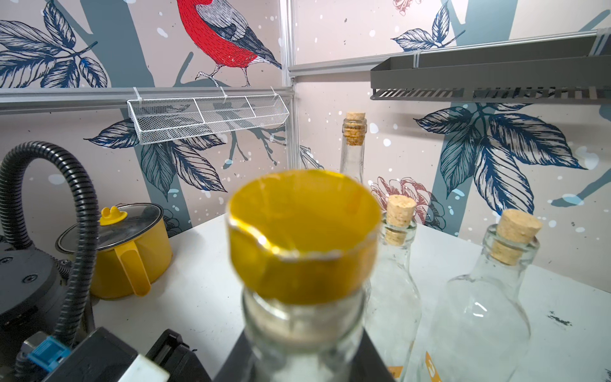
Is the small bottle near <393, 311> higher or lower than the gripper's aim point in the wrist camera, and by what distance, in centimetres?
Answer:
Down: 8.9 cm.
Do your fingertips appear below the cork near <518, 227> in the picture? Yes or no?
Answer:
Yes.
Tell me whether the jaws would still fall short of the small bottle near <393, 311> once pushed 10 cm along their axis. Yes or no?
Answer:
No.
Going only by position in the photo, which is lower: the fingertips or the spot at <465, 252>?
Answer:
The fingertips.
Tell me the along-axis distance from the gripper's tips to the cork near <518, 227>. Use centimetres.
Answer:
6.2 cm.
